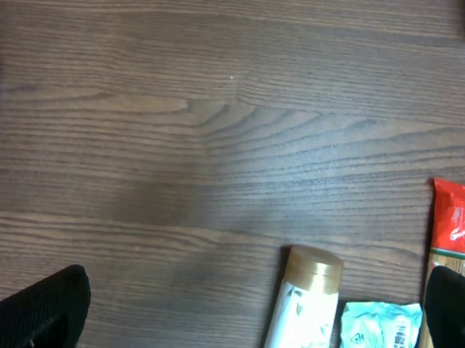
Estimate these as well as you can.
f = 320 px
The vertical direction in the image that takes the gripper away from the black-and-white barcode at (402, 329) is up.
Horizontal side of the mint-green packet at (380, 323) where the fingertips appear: left
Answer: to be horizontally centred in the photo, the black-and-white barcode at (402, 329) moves left.
